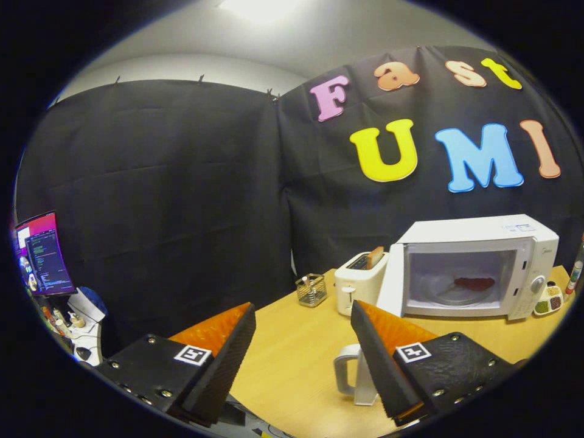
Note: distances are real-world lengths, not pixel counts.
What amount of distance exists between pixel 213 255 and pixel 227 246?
3.19 inches

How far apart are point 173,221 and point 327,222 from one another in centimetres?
73.9

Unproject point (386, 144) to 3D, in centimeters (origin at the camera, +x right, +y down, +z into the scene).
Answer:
(40.9, -38.3, 75.2)

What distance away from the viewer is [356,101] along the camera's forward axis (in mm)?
807

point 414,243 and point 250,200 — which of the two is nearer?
point 414,243

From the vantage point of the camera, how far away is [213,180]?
859mm

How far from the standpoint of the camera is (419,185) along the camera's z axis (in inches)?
26.73

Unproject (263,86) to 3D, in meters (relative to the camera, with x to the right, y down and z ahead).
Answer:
(-0.237, -1.173, 1.194)

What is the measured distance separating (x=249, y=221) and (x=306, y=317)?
1.963 feet

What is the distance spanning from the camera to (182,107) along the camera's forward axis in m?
0.745

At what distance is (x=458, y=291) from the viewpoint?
34.9 centimetres

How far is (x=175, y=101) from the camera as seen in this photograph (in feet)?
2.342

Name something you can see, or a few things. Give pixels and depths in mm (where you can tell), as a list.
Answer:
- small wire basket (311, 289)
- microwave (475, 267)
- tabletop (292, 359): 335 mm
- white toaster (358, 281): 429 mm
- white mug (350, 376)

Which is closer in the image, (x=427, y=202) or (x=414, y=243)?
(x=414, y=243)

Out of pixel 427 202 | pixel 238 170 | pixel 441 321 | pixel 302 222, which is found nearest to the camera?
pixel 441 321

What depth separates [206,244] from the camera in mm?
815

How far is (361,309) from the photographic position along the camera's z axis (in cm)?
12.1

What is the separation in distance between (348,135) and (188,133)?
777 millimetres
